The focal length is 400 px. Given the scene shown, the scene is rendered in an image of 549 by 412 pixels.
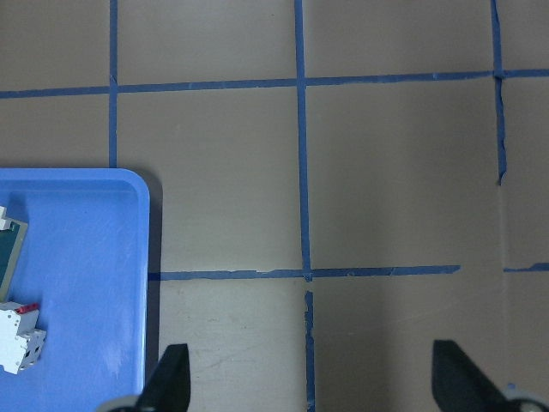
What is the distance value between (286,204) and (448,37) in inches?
11.44

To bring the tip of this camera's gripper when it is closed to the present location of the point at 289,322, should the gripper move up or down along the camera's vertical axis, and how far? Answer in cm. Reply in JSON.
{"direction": "down", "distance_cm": 8.7}

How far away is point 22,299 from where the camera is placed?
49.8cm

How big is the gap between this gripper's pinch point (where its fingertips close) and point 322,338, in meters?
0.351

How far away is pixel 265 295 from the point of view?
0.494 meters

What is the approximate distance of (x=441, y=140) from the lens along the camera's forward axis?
0.492 m

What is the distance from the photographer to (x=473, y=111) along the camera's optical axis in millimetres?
492

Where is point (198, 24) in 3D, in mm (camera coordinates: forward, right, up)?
(499, -100, 228)

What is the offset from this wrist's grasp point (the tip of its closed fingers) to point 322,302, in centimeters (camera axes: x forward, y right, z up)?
(33.2, 4.4, -6.2)

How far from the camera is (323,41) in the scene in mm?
496

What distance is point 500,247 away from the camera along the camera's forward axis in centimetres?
49.0

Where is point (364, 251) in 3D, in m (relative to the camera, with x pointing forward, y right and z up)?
(0.492, 0.108, -0.058)

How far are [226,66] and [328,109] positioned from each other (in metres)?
0.139

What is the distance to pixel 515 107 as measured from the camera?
49.1cm

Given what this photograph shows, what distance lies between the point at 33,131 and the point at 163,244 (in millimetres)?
218

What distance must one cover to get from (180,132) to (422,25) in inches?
13.02

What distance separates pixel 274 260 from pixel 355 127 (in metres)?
0.194

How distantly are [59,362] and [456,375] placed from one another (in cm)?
51.7

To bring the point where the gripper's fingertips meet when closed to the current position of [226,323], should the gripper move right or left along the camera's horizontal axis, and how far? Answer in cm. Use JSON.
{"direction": "left", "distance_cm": 7.6}

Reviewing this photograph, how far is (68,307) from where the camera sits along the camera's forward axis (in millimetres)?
496

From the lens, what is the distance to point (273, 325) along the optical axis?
1.619ft

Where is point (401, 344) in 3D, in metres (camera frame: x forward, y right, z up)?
(0.490, 0.153, -0.172)
